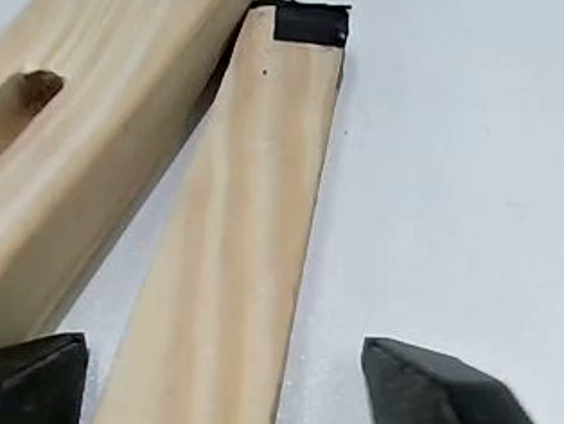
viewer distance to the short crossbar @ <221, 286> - 3.7 in.
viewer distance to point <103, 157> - 4.1 in.
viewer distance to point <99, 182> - 4.1 in.
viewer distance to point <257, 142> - 4.7 in.
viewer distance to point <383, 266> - 4.6 in.
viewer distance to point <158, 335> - 3.5 in.
